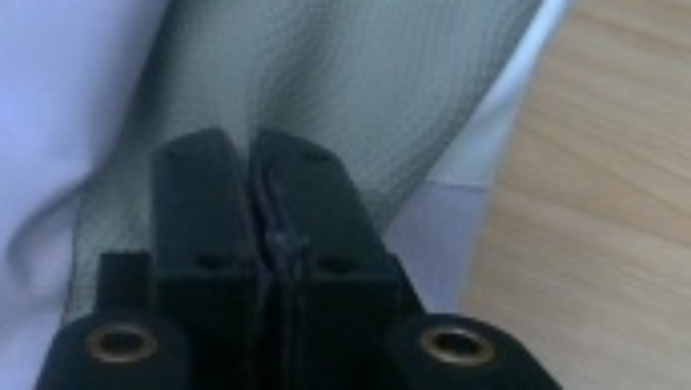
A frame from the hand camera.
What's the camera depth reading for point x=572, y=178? Measured from the camera, point x=572, y=178 is 23.1 cm away.
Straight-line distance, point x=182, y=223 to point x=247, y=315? The real-world distance between point x=182, y=223 and point x=247, y=315 is approximately 1.3 cm.
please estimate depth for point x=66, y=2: In camera coordinates, point x=66, y=2 has a depth of 13.2 cm.
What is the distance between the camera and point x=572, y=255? The camera sees point x=572, y=255 at a depth of 22.0 cm.
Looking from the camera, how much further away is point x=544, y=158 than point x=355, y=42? The offset in depth of point x=544, y=158 relative to point x=355, y=42 is 8.2 cm.
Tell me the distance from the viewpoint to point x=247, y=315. Looking through the camera, point x=247, y=315 is about 8.1 cm away.
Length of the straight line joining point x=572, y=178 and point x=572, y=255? In the real scene, point x=572, y=178 and point x=572, y=255 are separated by 2.1 cm, point to point.
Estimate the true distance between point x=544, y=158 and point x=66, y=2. The distance from point x=544, y=158 to point x=66, y=2 is 13.8 cm.
